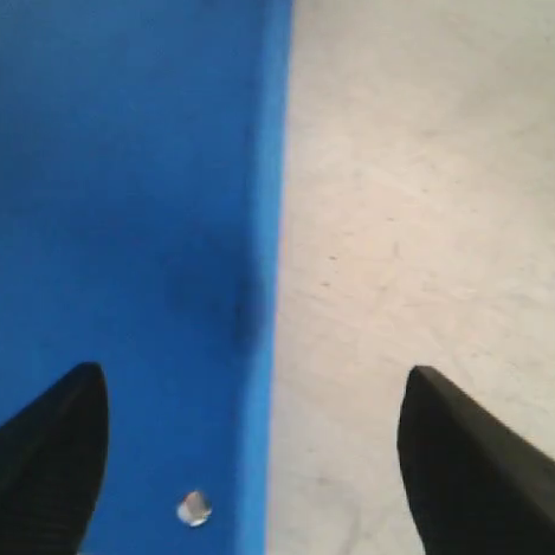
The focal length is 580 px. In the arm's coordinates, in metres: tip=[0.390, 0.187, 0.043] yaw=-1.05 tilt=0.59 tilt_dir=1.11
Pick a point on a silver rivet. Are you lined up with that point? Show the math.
Silver rivet: pixel (193, 508)
Going straight down, the gripper lands at: (305, 387)
Offset right in the image ≈ -0.029 m
Offset up in the image ≈ -0.033 m
Image right, in the arm's axes = (cos(yaw), sin(yaw)) = (cos(-1.05), sin(-1.05)) = (0.498, -0.867)
Image up, in the arm's axes = (-sin(yaw), cos(yaw)) = (0.867, 0.498)
Move = offset right * image right + offset up * image up = -0.029 * (0.498, -0.867) + (-0.033) * (0.867, 0.498) = (-0.043, 0.009) m
New position = tip + move = (0.390, 0.187) + (-0.043, 0.009) = (0.347, 0.196) m
Length of the move = sqrt((-0.043)^2 + 0.009^2) = 0.044 m
Lined up (within 0.02 m)? 0.044 >= 0.02, so no
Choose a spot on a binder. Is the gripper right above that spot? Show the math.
Binder: pixel (70, 168)
Going straight down, the gripper lands at: (305, 387)
Offset right in the image ≈ -0.079 m
Offset up in the image ≈ 0.067 m
Image right, in the arm's axes = (cos(yaw), sin(yaw)) = (cos(-1.05), sin(-1.05)) = (0.498, -0.867)
Image up, in the arm's axes = (-sin(yaw), cos(yaw)) = (0.867, 0.498)
Move = offset right * image right + offset up * image up = -0.079 * (0.498, -0.867) + 0.067 * (0.867, 0.498) = (0.019, 0.102) m
New position = tip + move = (0.390, 0.187) + (0.019, 0.102) = (0.409, 0.289) m
Length of the move = sqrt(0.019^2 + 0.102^2) = 0.104 m
Lined up (within 0.02 m)? 0.104 >= 0.02, so no
